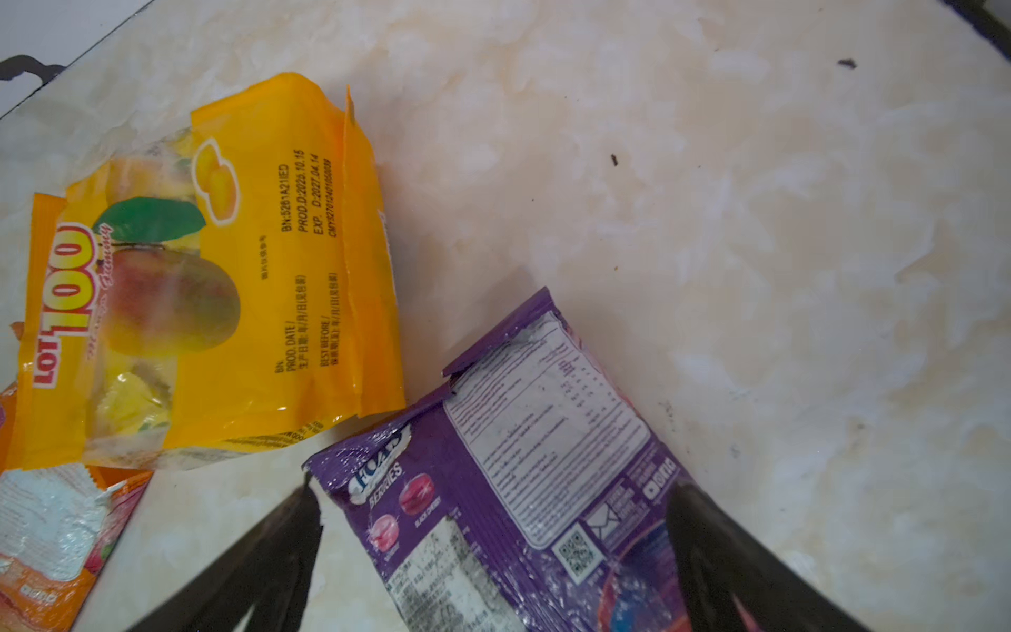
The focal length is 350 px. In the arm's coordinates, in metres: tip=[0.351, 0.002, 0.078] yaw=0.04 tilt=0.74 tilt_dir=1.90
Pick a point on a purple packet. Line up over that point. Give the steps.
Purple packet: pixel (500, 496)
Going straight down, the gripper lands at: (508, 477)
Gap right in the image ≈ -0.003 m
Gap up in the image ≈ -0.006 m
Image right, in the arm's axes = (cos(yaw), sin(yaw)) = (cos(0.04), sin(0.04)) = (0.999, 0.040)
Image up, in the arm's axes = (-sin(yaw), cos(yaw)) = (-0.040, 0.999)
Move = gap right · image right + gap up · image up = -0.003 · (0.999, 0.040) + (-0.006) · (-0.040, 0.999) = (-0.003, -0.006) m
New position = tip + move = (0.351, 0.002) + (-0.003, -0.006) = (0.348, -0.004) m
Distance to move = √((-0.003)² + (-0.006)²) = 0.007 m
Lined up already (within 0.02 m)? 0.007 < 0.02, so yes
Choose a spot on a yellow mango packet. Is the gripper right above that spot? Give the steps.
Yellow mango packet: pixel (212, 336)
Going straight down, the gripper lands at: (508, 477)
Gap right in the image ≈ -0.104 m
Gap up in the image ≈ 0.045 m
Image right, in the arm's axes = (cos(yaw), sin(yaw)) = (cos(0.04), sin(0.04)) = (0.999, 0.040)
Image up, in the arm's axes = (-sin(yaw), cos(yaw)) = (-0.040, 0.999)
Move = gap right · image right + gap up · image up = -0.104 · (0.999, 0.040) + 0.045 · (-0.040, 0.999) = (-0.106, 0.041) m
New position = tip + move = (0.351, 0.002) + (-0.106, 0.041) = (0.245, 0.043) m
Distance to move = √((-0.106)² + 0.041²) = 0.114 m
Lined up (within 0.02 m)? 0.114 ≥ 0.02, so no
